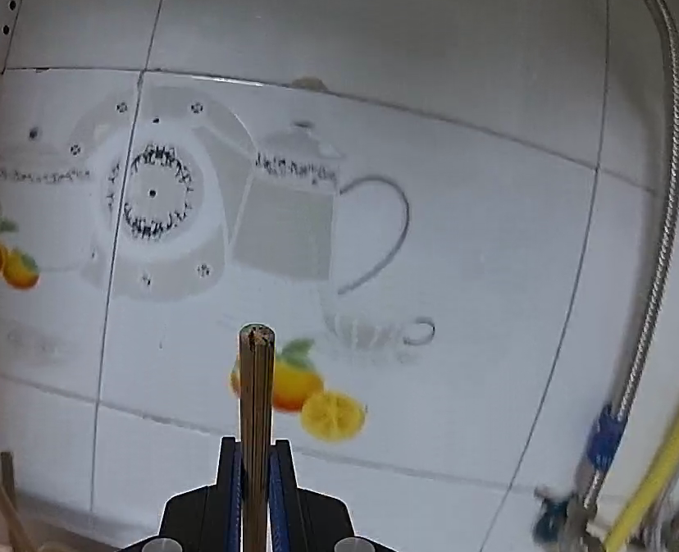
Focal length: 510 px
Are the camera and the spot at (489, 10) separated by more than 40 centimeters? nope
How far into the scene is the spot at (1, 549), counting from the camera in cm? Leave out the unit. 31.9
From this vantage point, how far off is the spot at (488, 67) in cm? Leave out the unit. 32.2
Say which is more distant from the camera: the spot at (182, 165) or the spot at (631, 549). spot at (631, 549)
is the spot at (416, 495) closer than 77 centimeters to the camera yep
Find the depth of the spot at (426, 549). Answer in cm. Leave out the unit. 36.5
